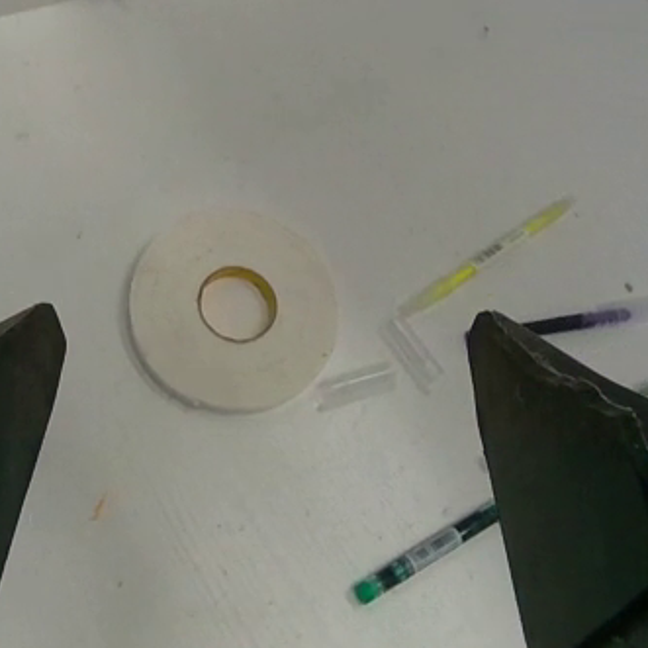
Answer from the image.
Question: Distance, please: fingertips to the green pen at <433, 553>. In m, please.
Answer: 0.272 m

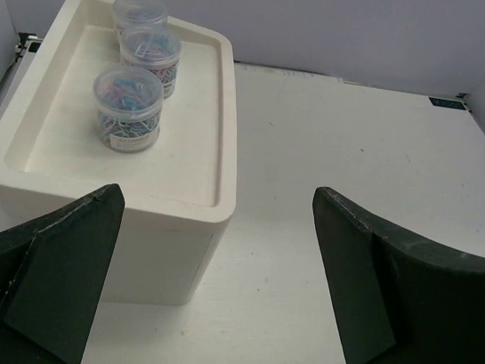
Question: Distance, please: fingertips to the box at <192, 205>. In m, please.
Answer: 0.151 m

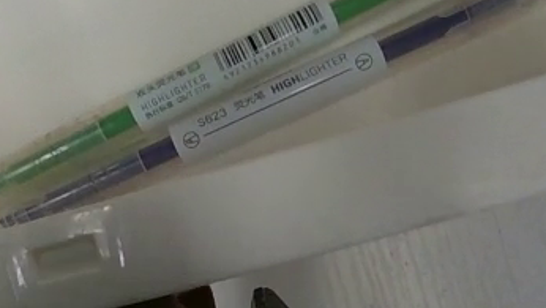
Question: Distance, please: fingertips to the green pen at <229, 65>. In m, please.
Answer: 0.058 m

